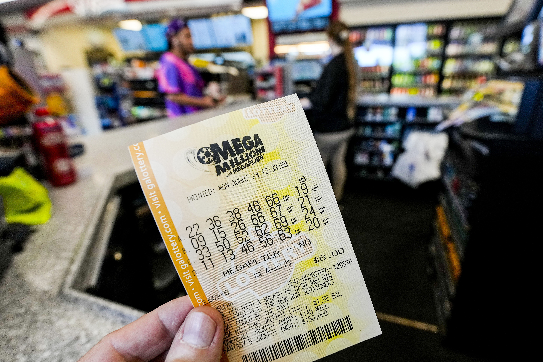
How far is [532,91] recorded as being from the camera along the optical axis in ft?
3.93

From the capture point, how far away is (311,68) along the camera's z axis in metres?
5.09

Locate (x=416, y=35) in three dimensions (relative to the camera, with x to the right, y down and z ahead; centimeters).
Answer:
(282, -284, 532)

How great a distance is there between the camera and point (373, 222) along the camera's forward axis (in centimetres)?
338

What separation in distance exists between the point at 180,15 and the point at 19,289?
735 cm

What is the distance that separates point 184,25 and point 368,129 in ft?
9.47

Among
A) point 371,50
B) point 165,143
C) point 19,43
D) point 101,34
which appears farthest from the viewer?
point 101,34

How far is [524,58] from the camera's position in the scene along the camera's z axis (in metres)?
1.67

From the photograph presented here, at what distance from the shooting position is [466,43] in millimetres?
5273

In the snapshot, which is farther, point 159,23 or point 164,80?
point 159,23

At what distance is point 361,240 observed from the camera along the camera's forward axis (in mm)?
3008

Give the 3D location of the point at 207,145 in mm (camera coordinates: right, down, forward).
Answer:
(-98, -55, 418)

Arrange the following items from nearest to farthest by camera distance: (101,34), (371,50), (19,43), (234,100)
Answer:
(19,43)
(234,100)
(371,50)
(101,34)

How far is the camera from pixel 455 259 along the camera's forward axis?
1745mm

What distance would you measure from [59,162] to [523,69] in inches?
103

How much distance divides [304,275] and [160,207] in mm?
254

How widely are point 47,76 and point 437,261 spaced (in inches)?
236

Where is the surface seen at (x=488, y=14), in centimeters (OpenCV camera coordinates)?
(390, -299, 492)

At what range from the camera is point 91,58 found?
8.30 meters

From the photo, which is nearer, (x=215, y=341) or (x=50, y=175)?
(x=215, y=341)

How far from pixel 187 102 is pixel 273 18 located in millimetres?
3567

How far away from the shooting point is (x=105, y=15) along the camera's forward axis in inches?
250

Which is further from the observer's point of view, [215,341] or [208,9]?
[208,9]
